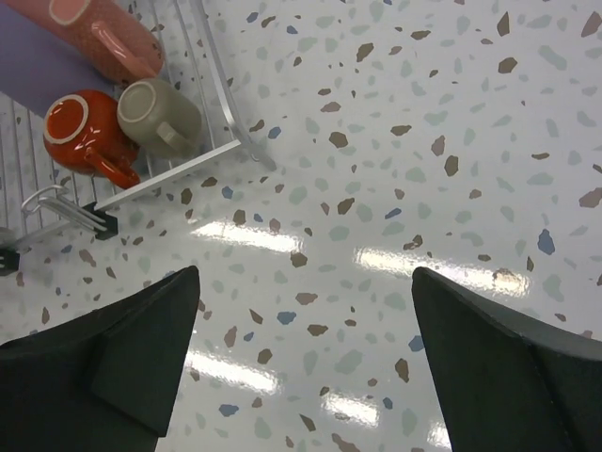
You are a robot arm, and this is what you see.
Of the lavender tumbler and the beige cup near (155, 115), the object farther from the gripper's fingertips is the lavender tumbler.
The way the dish rack near (47, 200) must go, vertically in the frame, to land at the beige cup near (155, 115) is up.
Left/right direction to push the dish rack near (47, 200) to the beige cup near (155, 115): right.
Best lateral move for the gripper to line up with the orange-red cup near (85, 138): left.
In this shot, the vertical image direction of the orange-red cup near (85, 138) with respect to the lavender tumbler is down.
